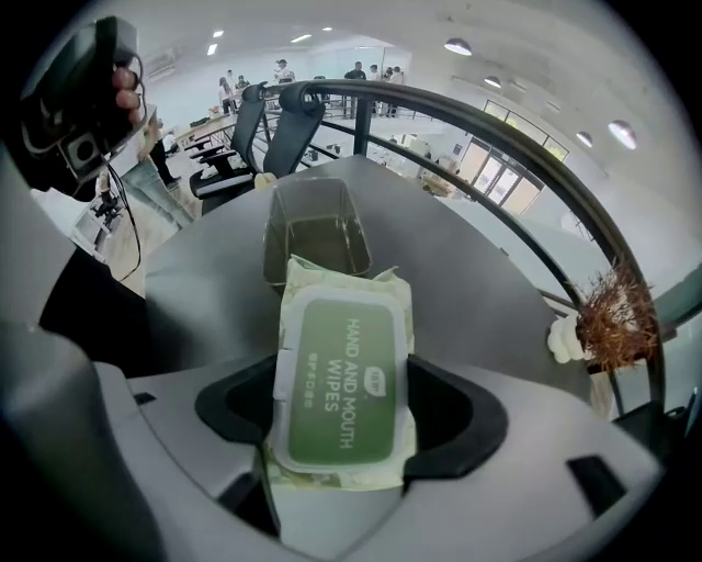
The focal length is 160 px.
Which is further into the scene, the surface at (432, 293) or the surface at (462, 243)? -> The surface at (462, 243)
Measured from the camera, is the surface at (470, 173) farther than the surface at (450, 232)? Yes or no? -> Yes
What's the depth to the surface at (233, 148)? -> Around 110.2cm
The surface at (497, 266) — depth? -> Around 34.3cm
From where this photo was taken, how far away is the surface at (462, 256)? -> Around 34.5cm
